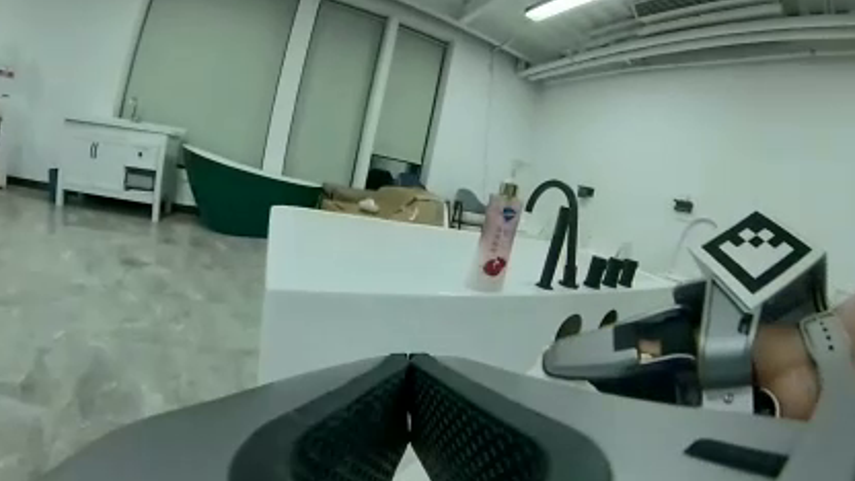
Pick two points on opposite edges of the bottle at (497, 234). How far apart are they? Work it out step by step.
Actual size ≈ 21.3 cm
Edge pixels: (484, 291), (511, 181)
Size in pixels = √((511 - 484)² + (291 - 181)²) = 113 px
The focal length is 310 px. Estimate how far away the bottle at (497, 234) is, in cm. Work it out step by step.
Depth = focal length × actual size / size in pixels = 310 × 21.3 / 113 = 58.4 cm
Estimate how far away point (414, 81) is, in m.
3.679
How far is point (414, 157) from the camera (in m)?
3.857
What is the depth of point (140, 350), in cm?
84.9
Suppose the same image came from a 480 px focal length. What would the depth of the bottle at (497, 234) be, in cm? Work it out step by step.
Depth = focal length × actual size / size in pixels = 480 × 21.3 / 113 = 90.5 cm
